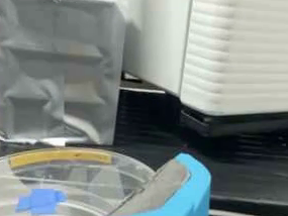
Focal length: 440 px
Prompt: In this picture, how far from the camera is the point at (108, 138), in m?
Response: 0.348

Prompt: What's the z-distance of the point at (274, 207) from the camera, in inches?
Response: 10.7

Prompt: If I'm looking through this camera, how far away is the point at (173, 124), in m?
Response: 0.408

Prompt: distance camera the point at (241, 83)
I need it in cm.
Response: 31.2

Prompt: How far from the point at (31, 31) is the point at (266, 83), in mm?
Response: 174

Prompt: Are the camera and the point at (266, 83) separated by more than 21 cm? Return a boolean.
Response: true

